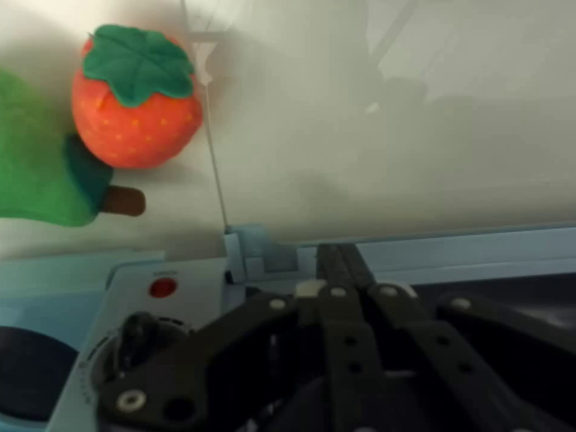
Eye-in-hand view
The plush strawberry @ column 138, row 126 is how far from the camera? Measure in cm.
15.7 cm

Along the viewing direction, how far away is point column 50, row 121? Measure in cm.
17.2 cm

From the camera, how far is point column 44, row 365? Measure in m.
0.235 m

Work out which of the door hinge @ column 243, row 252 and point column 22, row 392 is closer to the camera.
The door hinge @ column 243, row 252

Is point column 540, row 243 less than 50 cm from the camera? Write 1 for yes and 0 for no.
1

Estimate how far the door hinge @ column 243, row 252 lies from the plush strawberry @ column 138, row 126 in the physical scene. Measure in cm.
7.8 cm

